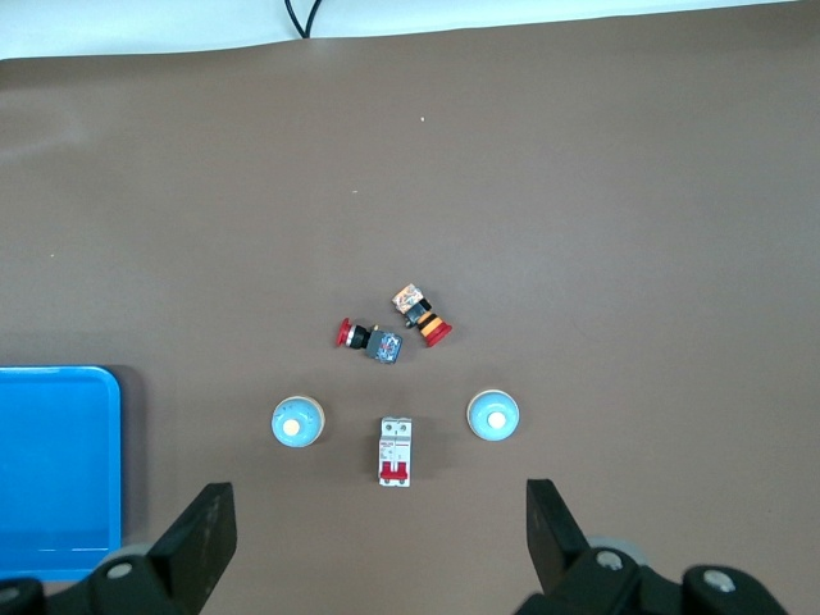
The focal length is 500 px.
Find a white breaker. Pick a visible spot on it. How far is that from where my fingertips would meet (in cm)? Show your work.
Where the fingertips would meet: pixel (380, 489), depth ≈ 16.4 cm
White breaker: pixel (397, 429), depth ≈ 58.9 cm
Forward = object depth - fingertip depth = 58.9 - 16.4 = 42.5 cm
Right of the fingertips ≈ -0.7 cm
Down from the fingertips ≈ 8.3 cm
Total distance = sqrt(forward^2 + right^2 + down^2) = sqrt(42.5^2 + (-0.7)^2 + 8.3^2) = 43.3 cm
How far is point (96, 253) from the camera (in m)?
0.641
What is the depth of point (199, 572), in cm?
12.3
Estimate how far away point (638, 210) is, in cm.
62.9
